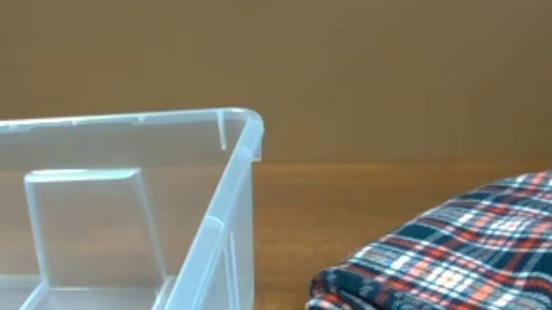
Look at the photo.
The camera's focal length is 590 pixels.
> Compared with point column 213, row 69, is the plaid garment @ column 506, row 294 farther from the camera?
no
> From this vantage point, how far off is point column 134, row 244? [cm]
42.8 centimetres
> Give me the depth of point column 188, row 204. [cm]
41.6 centimetres
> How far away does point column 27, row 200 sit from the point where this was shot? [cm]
43.0 centimetres
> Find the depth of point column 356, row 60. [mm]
586 millimetres
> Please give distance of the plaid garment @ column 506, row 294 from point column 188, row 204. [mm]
216 millimetres
